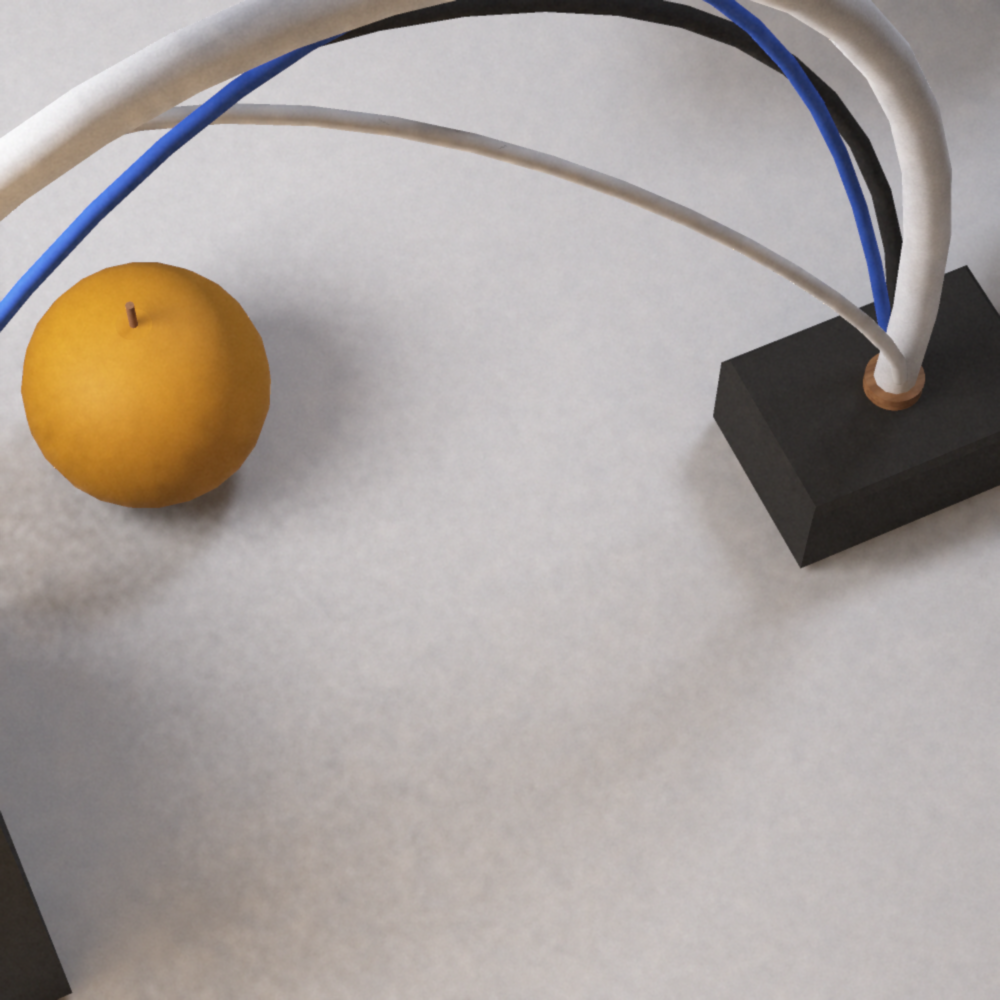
How far does the camera sit from the point at [875, 643]?
=> About 782 mm.
Farther one, the point at [904, 275] or the point at [895, 184]?
=> Farther: the point at [895, 184]
how far away is the point at [234, 789] from the camera in this shot
=> Its depth is about 758 mm.
I'm wondering how far the point at [875, 643] is from the point at [848, 535].
=> My estimate is 33 mm.
What distance is the point at [305, 821] from the camera at?
=> I'd estimate 754 mm.
Find the distance between the point at [848, 535] and the camera.
=> Somewhere near 786 mm.
The point at [219, 539] is how far from the camera?
=> Looks like 797 mm.
